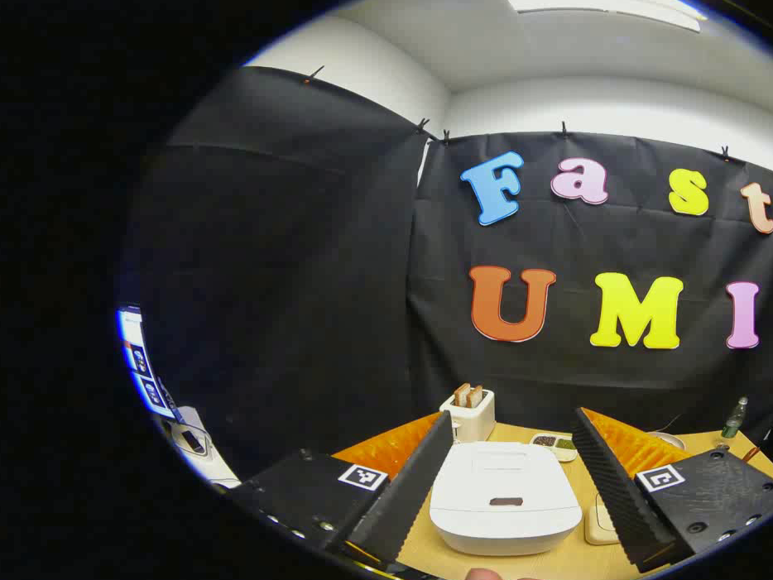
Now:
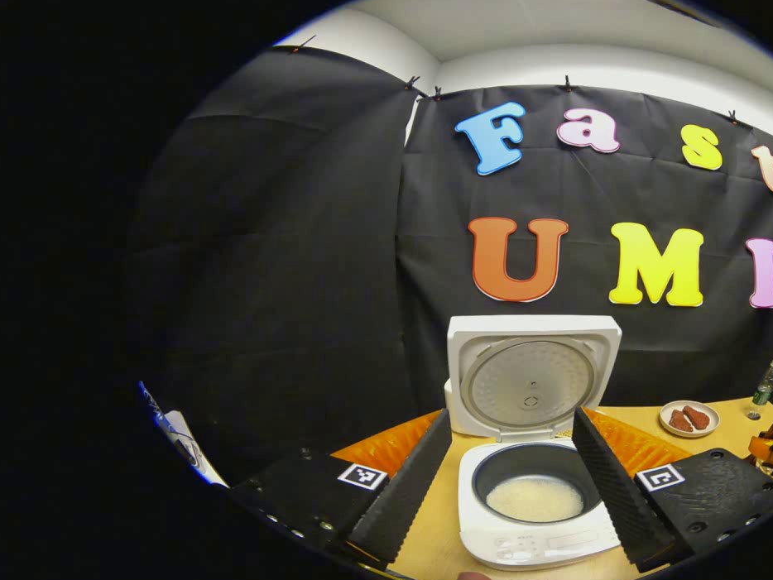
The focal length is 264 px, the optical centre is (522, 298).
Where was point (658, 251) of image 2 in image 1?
[637, 299]
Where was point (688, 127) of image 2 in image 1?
[676, 172]
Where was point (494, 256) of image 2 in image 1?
[490, 301]
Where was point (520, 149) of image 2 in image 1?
[517, 201]
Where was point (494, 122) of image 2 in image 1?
[495, 173]
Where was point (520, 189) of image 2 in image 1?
[516, 241]
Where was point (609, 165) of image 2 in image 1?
[597, 216]
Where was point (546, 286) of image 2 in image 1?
[534, 329]
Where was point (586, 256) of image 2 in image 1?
[571, 304]
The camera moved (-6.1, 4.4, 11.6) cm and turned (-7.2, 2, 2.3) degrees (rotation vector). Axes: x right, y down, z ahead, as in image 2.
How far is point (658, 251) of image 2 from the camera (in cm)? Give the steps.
Match in image 1: (637, 299)
Lens distortion: too large to triangulate
Depth by eye ≈ 74.6 cm
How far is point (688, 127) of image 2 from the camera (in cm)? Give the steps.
Match in image 1: (676, 172)
Lens distortion: too large to triangulate
Depth by eye ≈ 63.5 cm
